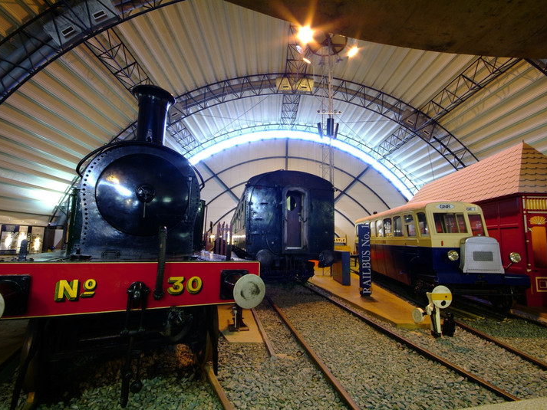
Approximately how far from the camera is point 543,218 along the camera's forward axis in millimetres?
6564

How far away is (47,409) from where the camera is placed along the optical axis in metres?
2.29

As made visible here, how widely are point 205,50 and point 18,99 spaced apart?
7.06m

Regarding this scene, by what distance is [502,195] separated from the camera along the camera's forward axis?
7013mm

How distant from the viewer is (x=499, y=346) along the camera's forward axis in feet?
12.9

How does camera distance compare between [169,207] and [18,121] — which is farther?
[18,121]

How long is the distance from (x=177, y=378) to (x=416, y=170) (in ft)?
65.4

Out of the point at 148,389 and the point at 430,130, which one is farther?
the point at 430,130

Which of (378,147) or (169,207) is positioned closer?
(169,207)

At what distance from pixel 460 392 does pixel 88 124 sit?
47.6ft

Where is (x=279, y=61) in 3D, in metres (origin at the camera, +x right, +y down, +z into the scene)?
(0.34, -7.56, 13.29)

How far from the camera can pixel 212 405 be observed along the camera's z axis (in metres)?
2.35

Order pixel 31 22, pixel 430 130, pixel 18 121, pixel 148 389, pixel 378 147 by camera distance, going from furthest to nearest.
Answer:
pixel 378 147 > pixel 430 130 > pixel 18 121 > pixel 31 22 > pixel 148 389

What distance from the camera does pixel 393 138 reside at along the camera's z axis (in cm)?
1744

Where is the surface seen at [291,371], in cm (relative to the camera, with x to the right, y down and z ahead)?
(23, 203, 307)

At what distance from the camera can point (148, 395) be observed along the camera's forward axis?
8.13 ft

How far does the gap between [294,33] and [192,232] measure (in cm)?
1126

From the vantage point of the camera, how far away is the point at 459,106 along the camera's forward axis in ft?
41.7

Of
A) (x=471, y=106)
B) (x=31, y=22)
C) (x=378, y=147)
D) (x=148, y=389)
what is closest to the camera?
(x=148, y=389)

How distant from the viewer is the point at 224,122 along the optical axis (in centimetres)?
1799

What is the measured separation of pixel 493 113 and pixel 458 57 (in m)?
3.30

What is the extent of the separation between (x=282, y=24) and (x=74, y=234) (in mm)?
11548

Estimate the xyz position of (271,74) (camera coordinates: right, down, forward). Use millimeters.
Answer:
(-72, -7225, 13966)
